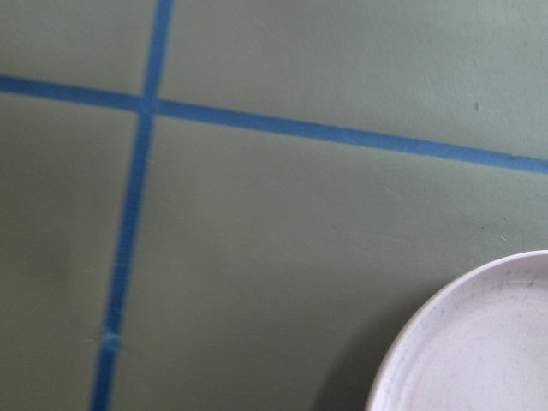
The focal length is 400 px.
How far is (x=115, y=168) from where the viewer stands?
23.1 centimetres

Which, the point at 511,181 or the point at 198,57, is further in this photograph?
the point at 511,181

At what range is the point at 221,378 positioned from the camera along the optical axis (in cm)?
23.2

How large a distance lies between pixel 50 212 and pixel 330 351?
18.2 cm

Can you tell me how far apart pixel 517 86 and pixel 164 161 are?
9.33 inches

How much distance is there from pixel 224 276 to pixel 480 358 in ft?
0.544

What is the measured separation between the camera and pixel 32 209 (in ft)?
0.733

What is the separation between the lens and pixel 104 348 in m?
0.224

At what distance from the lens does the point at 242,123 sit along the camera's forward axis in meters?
0.242

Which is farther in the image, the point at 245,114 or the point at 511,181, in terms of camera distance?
the point at 511,181

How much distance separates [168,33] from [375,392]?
0.235 metres

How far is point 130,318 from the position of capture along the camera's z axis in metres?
0.227

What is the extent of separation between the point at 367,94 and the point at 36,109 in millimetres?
198

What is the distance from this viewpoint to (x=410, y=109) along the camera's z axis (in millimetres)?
256

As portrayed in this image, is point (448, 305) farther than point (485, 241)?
No

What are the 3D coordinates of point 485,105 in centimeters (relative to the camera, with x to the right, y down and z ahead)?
(14.0, -6.8, 26.3)

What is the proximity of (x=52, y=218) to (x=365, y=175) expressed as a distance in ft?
0.610

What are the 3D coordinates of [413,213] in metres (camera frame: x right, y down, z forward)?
(0.088, 0.004, 0.253)

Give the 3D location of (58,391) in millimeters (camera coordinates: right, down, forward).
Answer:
(-119, 102, 219)

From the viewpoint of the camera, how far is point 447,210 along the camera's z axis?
0.256 m

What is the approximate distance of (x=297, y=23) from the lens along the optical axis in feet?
0.820
